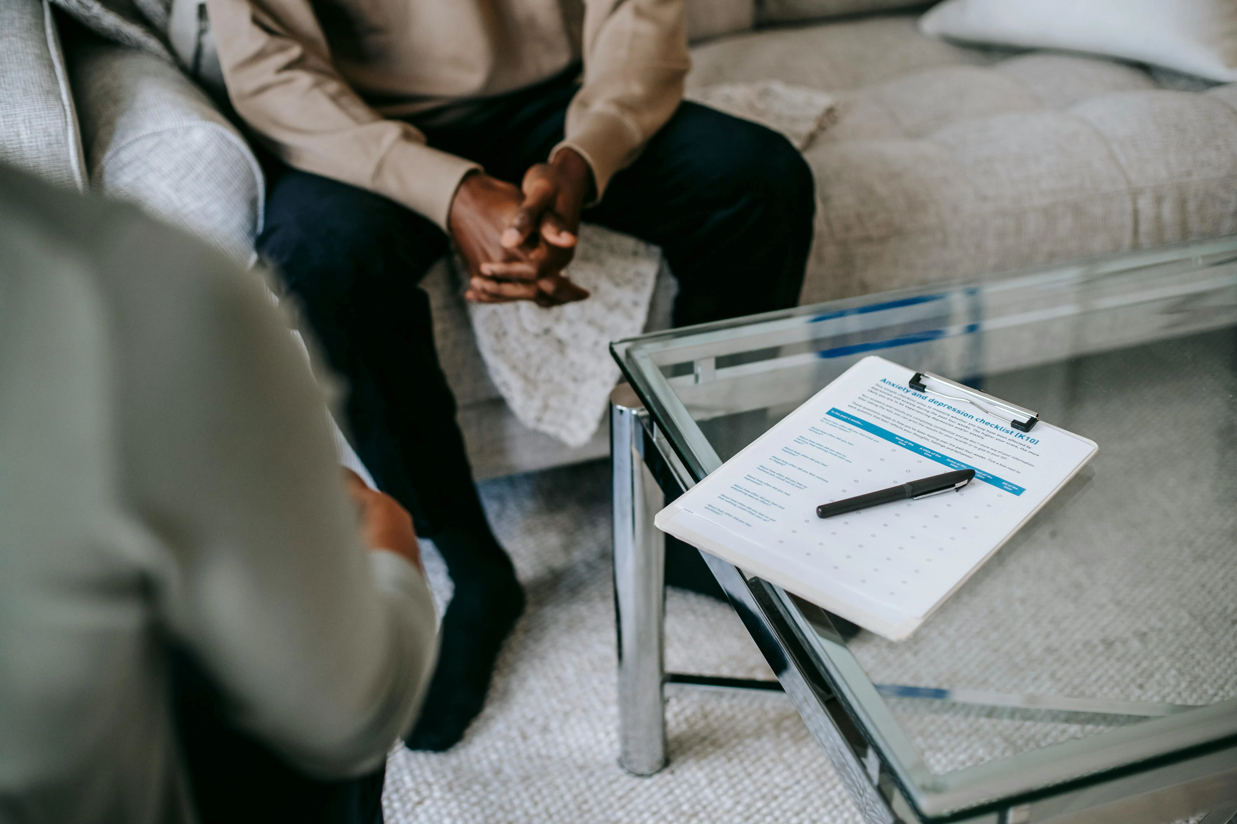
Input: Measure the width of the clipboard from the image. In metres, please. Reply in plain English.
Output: About 0.21 meters across.
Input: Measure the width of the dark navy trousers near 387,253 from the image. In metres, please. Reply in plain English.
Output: About 0.46 meters across.
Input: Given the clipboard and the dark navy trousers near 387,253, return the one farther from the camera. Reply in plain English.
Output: Probably the dark navy trousers.
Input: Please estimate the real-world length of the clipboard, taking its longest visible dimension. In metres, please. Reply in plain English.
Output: close to 0.34 meters
